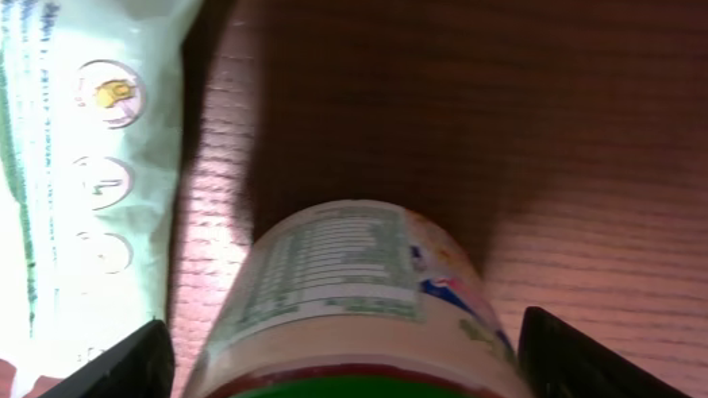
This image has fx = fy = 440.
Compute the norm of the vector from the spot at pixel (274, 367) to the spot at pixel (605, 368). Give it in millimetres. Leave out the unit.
51
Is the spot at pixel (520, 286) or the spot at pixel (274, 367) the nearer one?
spot at pixel (274, 367)
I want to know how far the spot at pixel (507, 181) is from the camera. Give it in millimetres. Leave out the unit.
113
